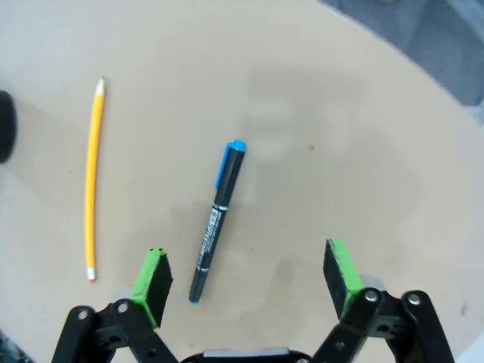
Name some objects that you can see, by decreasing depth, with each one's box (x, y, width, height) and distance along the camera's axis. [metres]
1. yellow pencil: [85, 77, 20, 205]; 0.184 m
2. black marker pen: [189, 140, 57, 163]; 0.176 m

